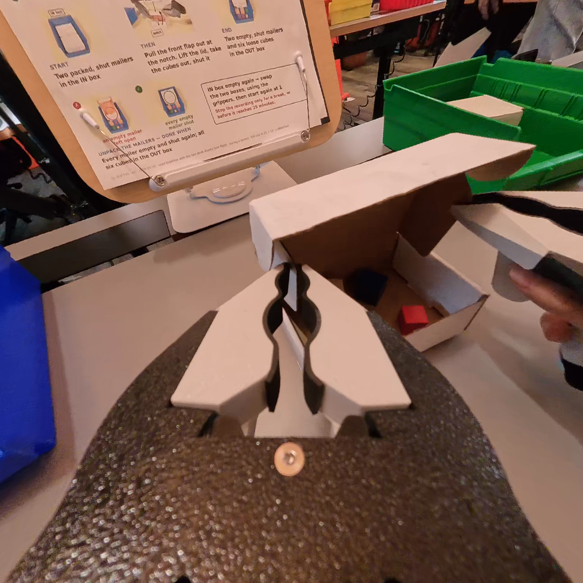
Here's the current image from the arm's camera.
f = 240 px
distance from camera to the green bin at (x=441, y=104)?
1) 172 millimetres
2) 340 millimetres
2) 340 millimetres
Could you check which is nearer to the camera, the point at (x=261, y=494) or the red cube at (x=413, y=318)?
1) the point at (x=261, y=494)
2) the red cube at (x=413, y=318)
1) the point at (x=261, y=494)
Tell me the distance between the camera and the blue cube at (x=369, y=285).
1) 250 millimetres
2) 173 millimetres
1) 250 millimetres
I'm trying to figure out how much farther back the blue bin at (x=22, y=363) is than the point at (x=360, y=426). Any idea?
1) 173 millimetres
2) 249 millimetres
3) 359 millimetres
1) 173 millimetres
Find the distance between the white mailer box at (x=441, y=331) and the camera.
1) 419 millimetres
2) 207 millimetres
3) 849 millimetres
2) 207 millimetres
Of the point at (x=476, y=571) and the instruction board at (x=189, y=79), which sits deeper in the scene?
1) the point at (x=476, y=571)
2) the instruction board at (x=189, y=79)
2) the instruction board at (x=189, y=79)
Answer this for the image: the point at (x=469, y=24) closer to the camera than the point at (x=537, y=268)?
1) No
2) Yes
1) No
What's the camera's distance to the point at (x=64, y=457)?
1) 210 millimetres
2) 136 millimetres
1) 210 millimetres
